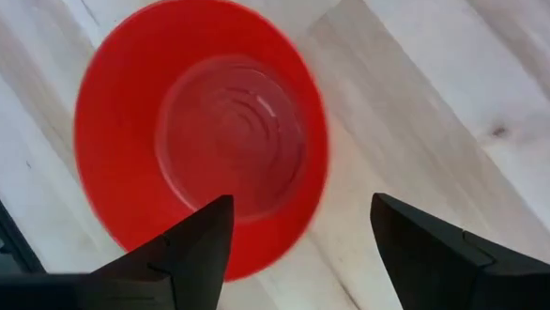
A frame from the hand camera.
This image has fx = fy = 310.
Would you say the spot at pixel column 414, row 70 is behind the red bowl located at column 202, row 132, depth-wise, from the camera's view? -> no
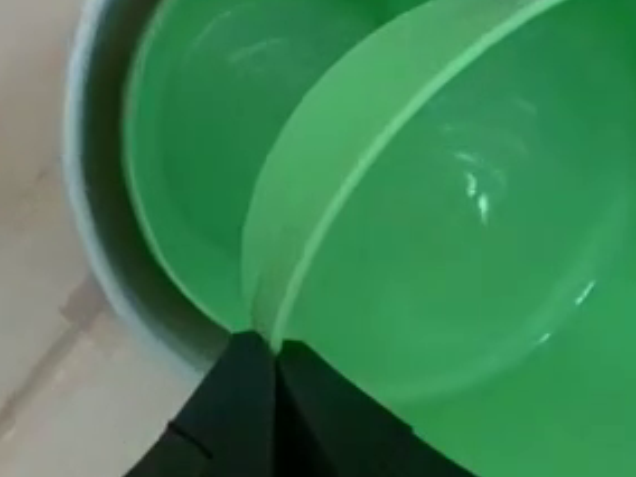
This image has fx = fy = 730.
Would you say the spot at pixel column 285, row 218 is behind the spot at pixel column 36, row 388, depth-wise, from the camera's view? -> no
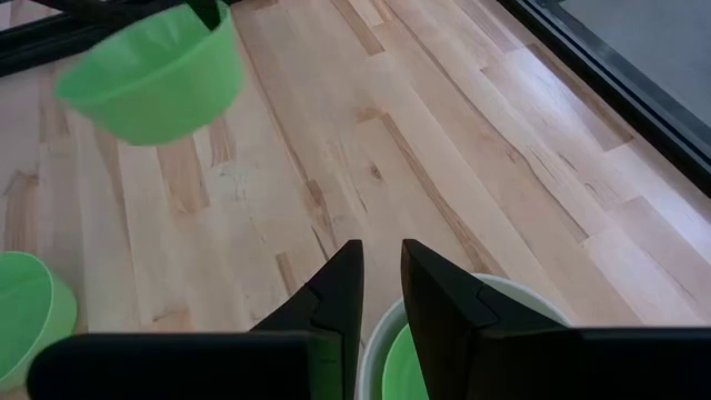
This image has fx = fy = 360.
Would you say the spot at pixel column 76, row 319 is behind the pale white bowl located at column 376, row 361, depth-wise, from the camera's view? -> yes
